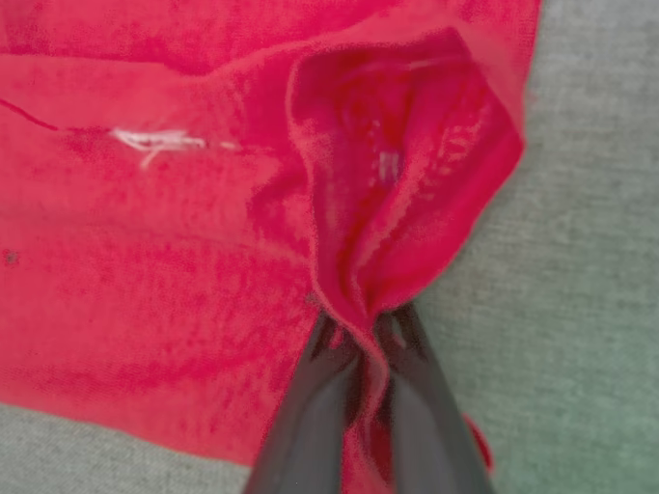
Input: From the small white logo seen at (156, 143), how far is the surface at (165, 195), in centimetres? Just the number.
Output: 1.0
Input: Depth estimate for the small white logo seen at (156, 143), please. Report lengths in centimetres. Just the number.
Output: 9.8
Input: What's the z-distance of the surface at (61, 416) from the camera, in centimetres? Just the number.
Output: 12.1
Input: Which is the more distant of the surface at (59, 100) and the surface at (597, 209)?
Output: surface at (59, 100)
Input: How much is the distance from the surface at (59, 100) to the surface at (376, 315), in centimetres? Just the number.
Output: 8.2
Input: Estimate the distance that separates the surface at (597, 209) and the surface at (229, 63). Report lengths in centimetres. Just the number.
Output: 7.4
